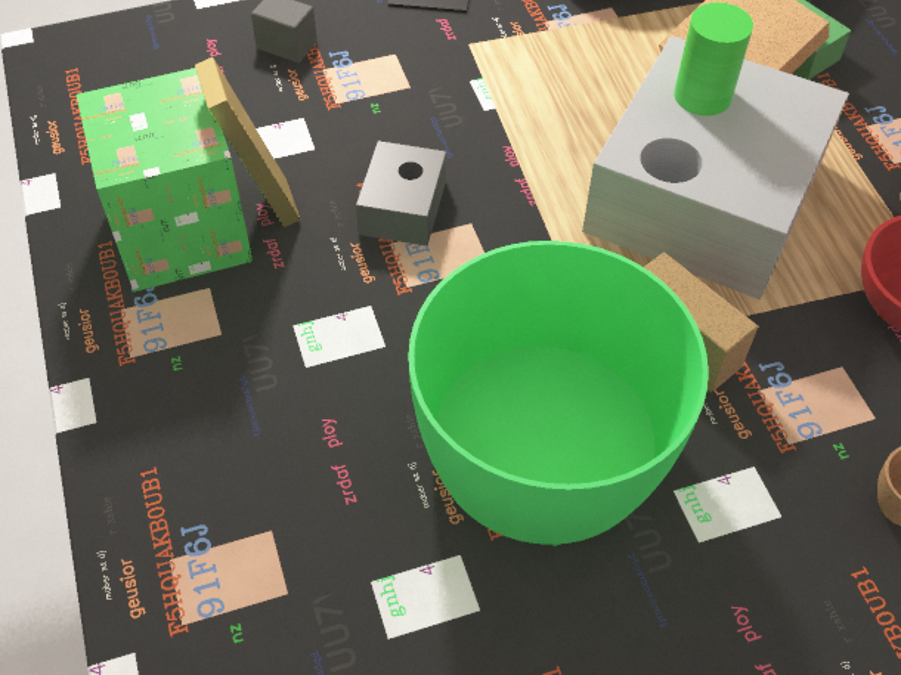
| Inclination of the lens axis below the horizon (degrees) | 55 |
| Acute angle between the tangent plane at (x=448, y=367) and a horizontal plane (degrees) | 78 |
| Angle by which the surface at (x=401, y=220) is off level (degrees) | 89 |
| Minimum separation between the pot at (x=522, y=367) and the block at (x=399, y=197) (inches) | 4.1 |
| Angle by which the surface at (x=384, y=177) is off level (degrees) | 0 |
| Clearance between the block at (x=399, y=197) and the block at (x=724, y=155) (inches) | 4.4 |
